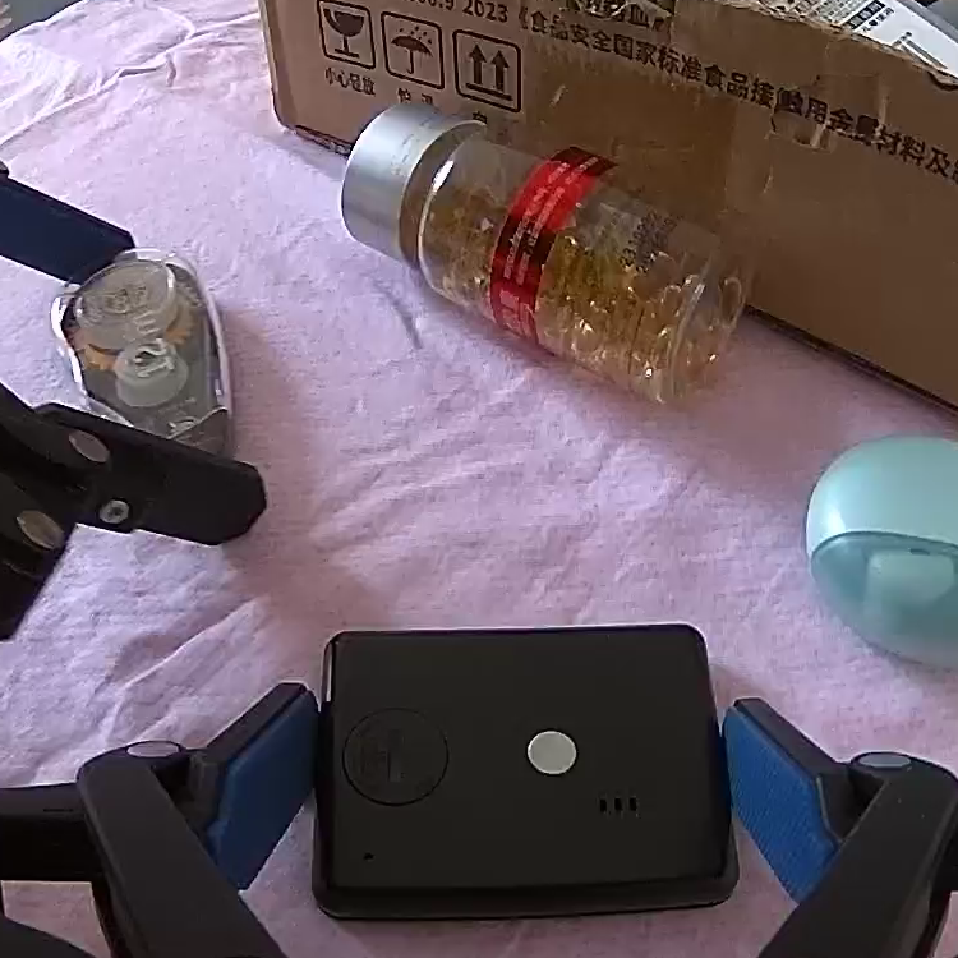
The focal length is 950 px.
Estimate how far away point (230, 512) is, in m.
0.171
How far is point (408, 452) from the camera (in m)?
0.201
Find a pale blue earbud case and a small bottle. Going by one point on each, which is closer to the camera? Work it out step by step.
Pale blue earbud case: pixel (940, 549), depth ≈ 16.3 cm
Small bottle: pixel (615, 284), depth ≈ 18.5 cm
Compare the depths: 16.3 < 18.5
Closer: pale blue earbud case
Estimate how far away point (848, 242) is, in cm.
19.1
